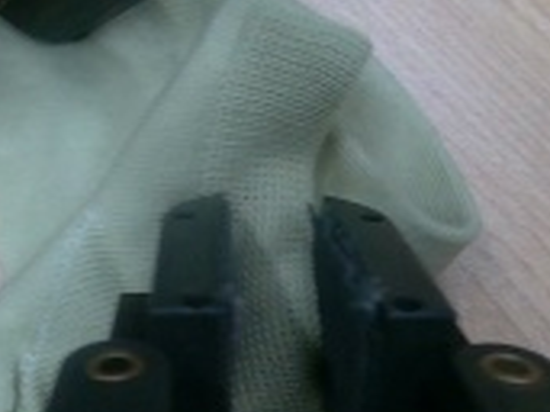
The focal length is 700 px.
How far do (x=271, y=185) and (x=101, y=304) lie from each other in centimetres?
2.7

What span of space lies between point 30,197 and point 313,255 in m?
0.043

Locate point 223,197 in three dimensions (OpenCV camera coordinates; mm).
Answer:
(-7, -1, 92)

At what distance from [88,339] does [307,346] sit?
2.8cm

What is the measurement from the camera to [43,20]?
10.0 centimetres

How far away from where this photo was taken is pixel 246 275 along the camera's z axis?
0.298 ft

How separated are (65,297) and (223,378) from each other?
2.9 centimetres

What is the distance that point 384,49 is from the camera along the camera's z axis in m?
0.132

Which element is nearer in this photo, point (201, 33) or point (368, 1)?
point (201, 33)

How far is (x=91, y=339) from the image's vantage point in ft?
0.293

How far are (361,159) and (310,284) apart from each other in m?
0.020

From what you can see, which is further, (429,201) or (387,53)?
(387,53)

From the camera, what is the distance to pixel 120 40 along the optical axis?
0.105 metres

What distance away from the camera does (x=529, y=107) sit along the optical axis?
131 mm

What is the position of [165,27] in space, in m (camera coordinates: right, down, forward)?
(-0.016, -0.027, 0.104)

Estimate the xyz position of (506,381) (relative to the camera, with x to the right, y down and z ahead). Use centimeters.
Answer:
(2.2, 1.7, 6.8)

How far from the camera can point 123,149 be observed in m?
0.096

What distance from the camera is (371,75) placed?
0.348 feet

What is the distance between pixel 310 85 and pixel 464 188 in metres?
0.036

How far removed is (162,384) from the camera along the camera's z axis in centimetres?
6.3

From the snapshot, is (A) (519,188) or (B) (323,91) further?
(A) (519,188)
